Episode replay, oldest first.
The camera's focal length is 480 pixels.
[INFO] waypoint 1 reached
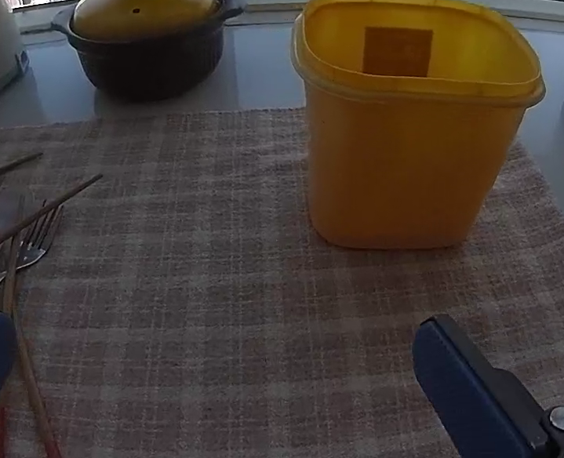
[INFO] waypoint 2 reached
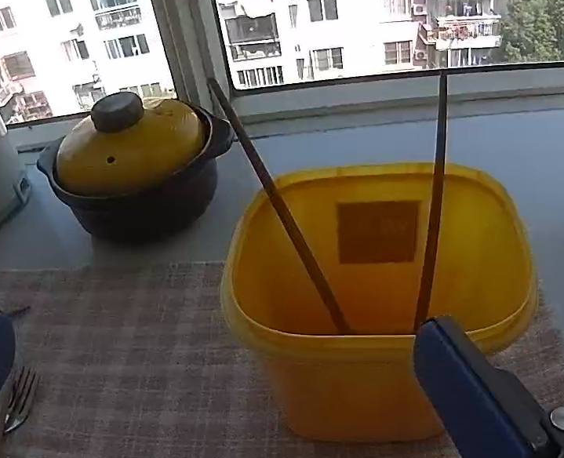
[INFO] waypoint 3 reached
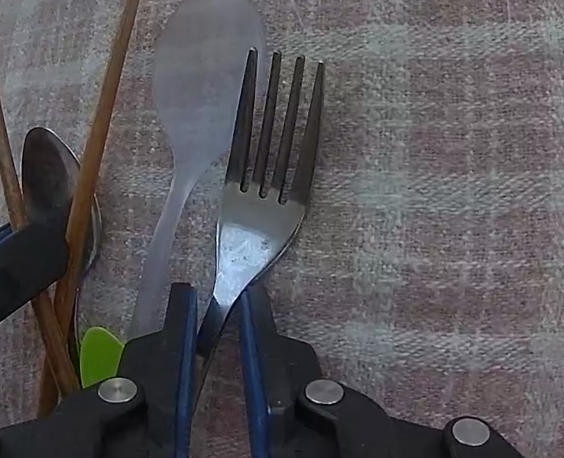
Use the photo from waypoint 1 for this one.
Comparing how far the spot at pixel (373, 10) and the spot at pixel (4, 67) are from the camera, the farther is the spot at pixel (4, 67).
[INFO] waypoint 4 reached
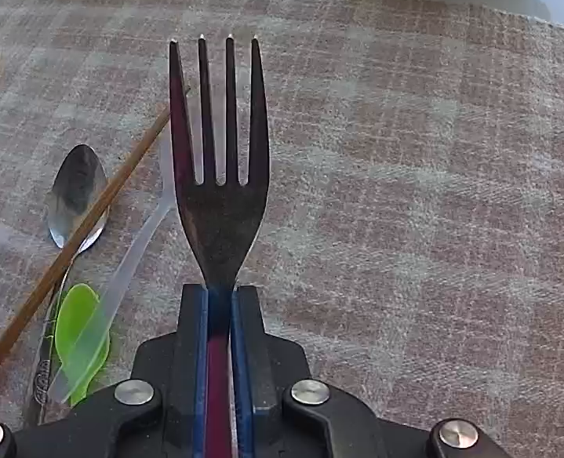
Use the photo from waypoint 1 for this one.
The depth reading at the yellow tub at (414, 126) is 23.9 centimetres.
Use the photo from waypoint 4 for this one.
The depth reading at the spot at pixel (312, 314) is 18.7 centimetres.
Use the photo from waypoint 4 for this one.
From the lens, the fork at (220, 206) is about 13.5 centimetres away.
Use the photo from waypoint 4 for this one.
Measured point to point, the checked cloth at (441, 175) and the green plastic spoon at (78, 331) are 16.8 centimetres apart.
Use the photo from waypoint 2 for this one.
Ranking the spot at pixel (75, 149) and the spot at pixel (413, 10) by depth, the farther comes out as the spot at pixel (413, 10).
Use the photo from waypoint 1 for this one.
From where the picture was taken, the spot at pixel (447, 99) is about 22.0 centimetres away.
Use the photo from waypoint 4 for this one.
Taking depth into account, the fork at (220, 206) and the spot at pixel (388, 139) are 10.4 centimetres apart.
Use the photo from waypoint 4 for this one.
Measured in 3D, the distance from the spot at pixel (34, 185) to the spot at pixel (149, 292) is 9.3 centimetres.
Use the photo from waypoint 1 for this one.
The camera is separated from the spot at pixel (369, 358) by 27.9 centimetres.
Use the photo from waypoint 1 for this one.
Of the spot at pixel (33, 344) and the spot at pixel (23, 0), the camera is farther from the spot at pixel (23, 0).
